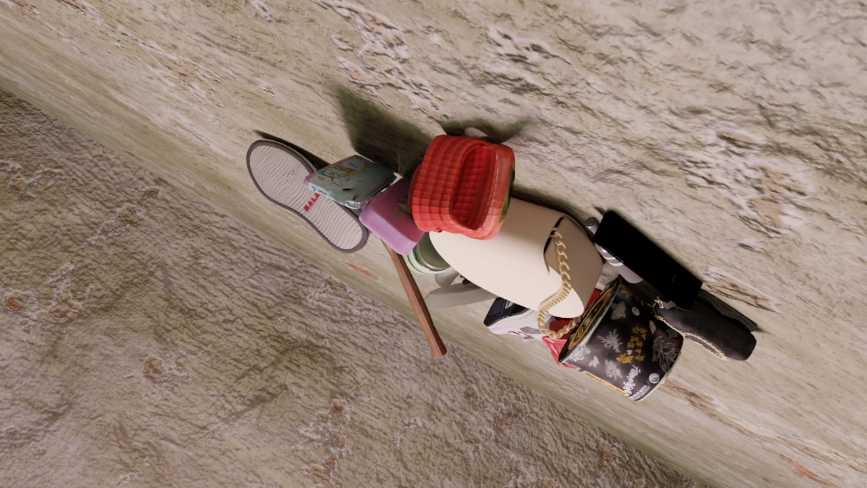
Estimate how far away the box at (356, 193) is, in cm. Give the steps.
Edges: (313, 172), (415, 245)
Actual span across the line of sight: about 15.9 cm
Span in the image = sqrt((415 - 313)^2 + (245 - 172)^2) = 125 px
Focal length: about 620 px
Distance from the camera = focal length * actual span / span in the image = 620 * 15.9 / 125 = 78.9 cm
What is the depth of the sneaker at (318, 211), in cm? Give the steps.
Edges: (248, 149), (368, 238)
Actual span across the line of sight: about 26.0 cm
Span in the image = sqrt((368 - 248)^2 + (238 - 149)^2) = 149 px
Distance from the camera = focal length * actual span / span in the image = 620 * 26.0 / 149 = 108.2 cm
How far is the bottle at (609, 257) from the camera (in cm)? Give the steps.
Edges: (586, 219), (633, 283)
Actual span across the line of sight: about 8.6 cm
Span in the image = sqrt((633 - 586)^2 + (283 - 219)^2) = 79 px
Distance from the camera = focal length * actual span / span in the image = 620 * 8.6 / 79 = 67.5 cm
